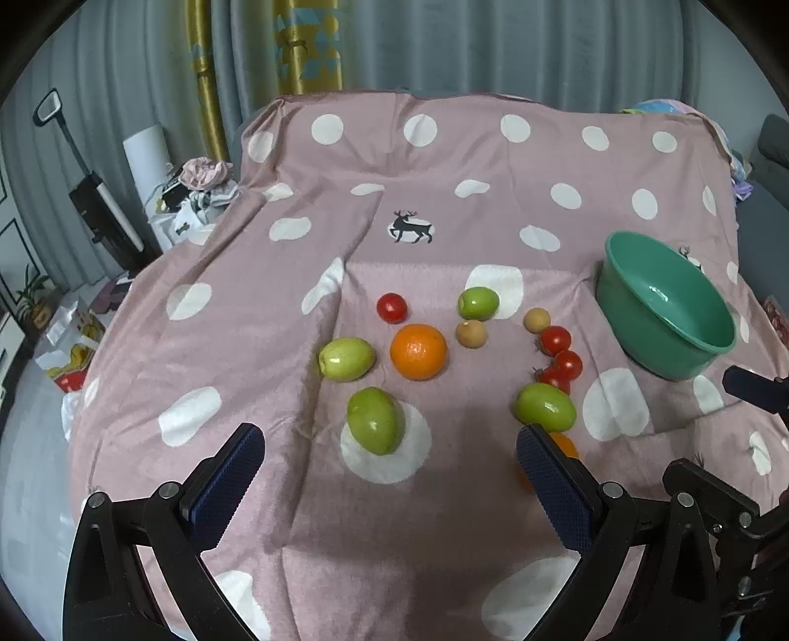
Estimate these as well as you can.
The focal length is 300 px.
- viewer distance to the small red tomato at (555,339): 253 millimeters
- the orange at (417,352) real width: 46 millimeters
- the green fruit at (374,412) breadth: 39 millimeters
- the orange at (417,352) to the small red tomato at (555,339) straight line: 133 millimeters
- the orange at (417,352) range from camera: 232 millimeters
